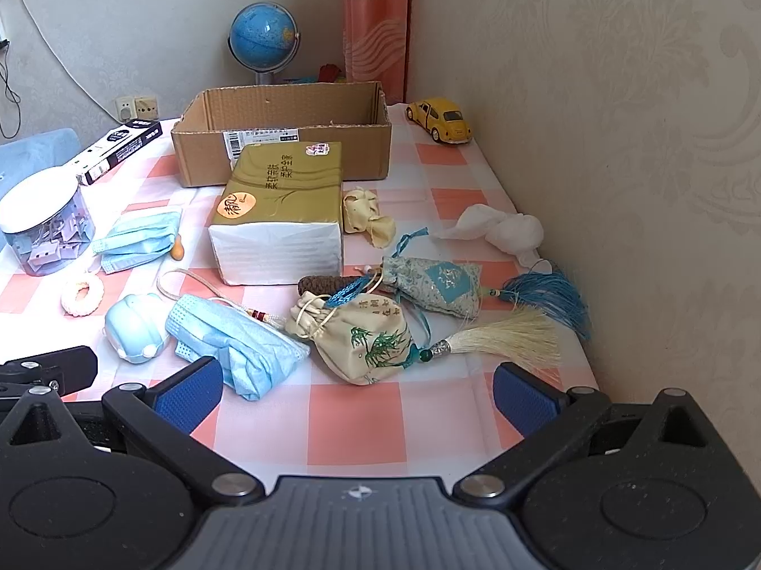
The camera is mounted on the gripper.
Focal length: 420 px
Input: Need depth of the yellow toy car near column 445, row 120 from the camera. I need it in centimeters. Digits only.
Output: 50.0
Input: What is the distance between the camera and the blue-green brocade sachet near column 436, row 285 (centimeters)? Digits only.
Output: 29.2
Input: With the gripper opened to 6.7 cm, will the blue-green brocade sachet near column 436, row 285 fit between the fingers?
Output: Yep.
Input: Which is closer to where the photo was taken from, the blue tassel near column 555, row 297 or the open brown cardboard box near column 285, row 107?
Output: blue tassel
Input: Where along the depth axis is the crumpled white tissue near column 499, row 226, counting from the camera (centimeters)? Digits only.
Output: 33.9
